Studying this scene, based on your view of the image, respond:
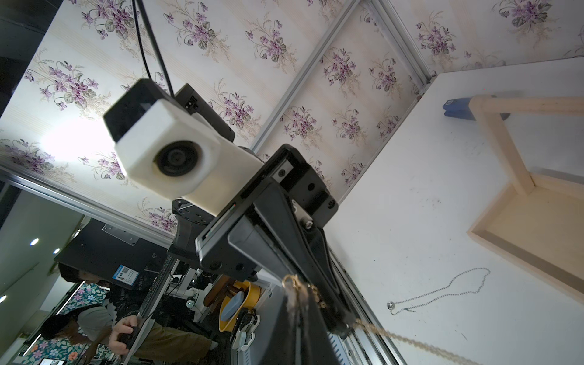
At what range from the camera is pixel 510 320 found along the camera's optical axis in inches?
13.17

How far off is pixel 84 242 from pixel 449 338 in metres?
1.00

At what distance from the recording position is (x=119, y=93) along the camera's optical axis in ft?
1.86

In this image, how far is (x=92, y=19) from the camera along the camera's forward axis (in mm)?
510

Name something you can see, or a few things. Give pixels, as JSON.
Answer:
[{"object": "silver ball chain", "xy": [443, 294]}, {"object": "crossbar", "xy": [537, 104]}]

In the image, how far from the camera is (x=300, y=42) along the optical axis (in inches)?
26.09

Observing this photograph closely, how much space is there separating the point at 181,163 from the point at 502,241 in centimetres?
54.6

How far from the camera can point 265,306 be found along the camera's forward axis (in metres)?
0.82

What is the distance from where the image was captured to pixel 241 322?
81.1 centimetres

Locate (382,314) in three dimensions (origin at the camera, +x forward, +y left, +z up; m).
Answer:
(0.485, -0.209, -0.295)

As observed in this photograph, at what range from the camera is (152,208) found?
68.1 cm

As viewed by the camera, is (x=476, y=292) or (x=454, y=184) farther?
(x=454, y=184)

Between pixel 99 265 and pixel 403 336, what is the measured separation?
2.926 ft

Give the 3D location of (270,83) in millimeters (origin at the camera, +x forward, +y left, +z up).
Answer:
(677, 79, 300)

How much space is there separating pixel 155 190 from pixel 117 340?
937 millimetres

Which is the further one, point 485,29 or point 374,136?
point 374,136

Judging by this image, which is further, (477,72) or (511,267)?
(477,72)

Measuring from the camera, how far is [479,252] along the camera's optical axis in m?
0.41
